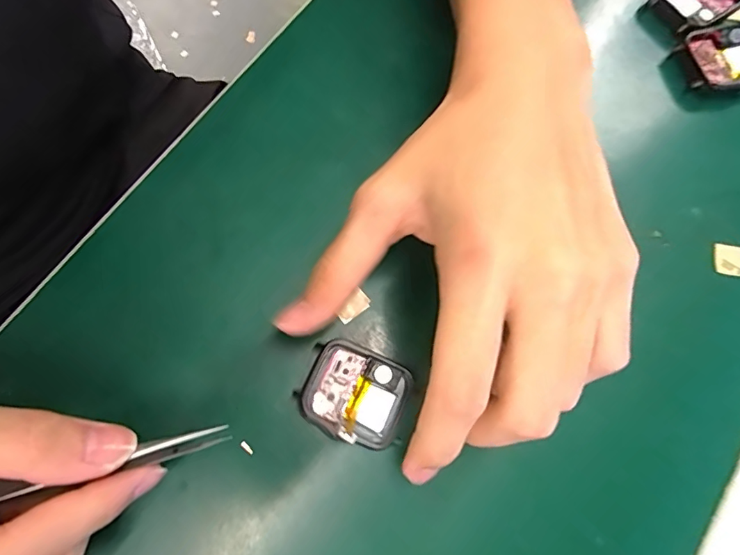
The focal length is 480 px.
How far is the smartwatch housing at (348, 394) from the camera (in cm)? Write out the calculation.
Edge pixels: (308, 375), (401, 416)
True size ≈ 4.4 cm
Size in the image = √((401 - 308)² + (416 - 375)²) = 102 px
Depth = focal length · true size / size in the image = 480 · 4.4 / 102 = 20.7 cm
